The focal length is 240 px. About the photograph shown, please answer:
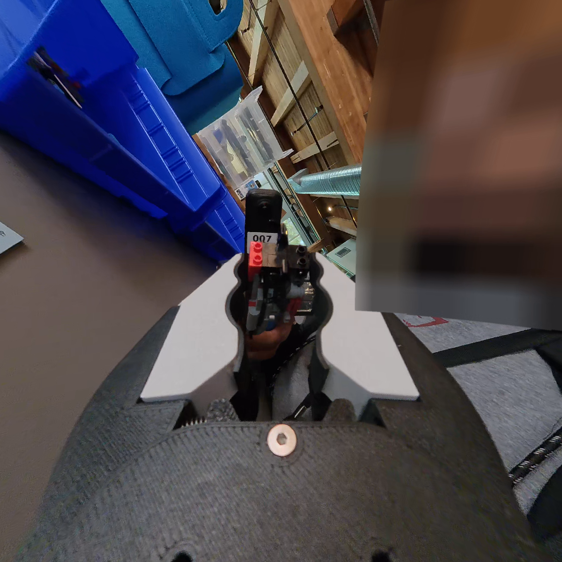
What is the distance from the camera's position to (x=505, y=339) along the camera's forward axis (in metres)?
0.212

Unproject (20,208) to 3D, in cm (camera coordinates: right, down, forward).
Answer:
(-15.5, -4.3, 14.0)

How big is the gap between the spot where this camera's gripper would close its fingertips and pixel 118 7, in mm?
581

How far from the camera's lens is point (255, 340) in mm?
268

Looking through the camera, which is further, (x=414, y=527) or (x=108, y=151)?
(x=108, y=151)

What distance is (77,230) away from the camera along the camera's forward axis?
17.4 cm

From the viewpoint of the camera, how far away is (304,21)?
9.732 ft

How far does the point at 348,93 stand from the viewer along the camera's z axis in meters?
3.320

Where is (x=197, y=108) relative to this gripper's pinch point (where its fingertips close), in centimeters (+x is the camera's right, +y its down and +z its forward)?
(-17.7, -34.7, 34.3)

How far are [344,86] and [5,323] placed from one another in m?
4.315

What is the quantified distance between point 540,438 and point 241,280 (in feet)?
0.809

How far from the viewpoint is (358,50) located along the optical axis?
10.386 ft

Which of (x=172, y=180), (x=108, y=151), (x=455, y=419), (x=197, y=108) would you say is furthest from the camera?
(x=197, y=108)

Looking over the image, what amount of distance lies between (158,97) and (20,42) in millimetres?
273

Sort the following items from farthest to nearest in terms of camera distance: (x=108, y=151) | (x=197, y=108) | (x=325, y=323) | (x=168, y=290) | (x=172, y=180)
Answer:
(x=197, y=108)
(x=172, y=180)
(x=168, y=290)
(x=108, y=151)
(x=325, y=323)

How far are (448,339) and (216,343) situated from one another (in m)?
0.260

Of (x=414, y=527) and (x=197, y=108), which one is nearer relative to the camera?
(x=414, y=527)

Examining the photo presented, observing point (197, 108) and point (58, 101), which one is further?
point (197, 108)

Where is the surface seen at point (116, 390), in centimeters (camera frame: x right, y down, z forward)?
(-4.5, 3.0, 6.4)

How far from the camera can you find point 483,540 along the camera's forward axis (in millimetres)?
38

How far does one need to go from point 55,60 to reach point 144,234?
30.1 cm

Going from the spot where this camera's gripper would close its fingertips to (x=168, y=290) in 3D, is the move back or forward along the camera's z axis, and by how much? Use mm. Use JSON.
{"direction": "forward", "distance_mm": 92}

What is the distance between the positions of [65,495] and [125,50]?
21.39 inches

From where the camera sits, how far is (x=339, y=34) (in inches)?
120.87

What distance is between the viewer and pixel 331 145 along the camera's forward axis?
15.382ft

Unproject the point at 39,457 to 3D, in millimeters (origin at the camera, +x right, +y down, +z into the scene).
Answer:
(-87, 63, 85)

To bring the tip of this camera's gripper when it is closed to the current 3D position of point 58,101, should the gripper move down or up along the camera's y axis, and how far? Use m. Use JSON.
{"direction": "up", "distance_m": 0.101}
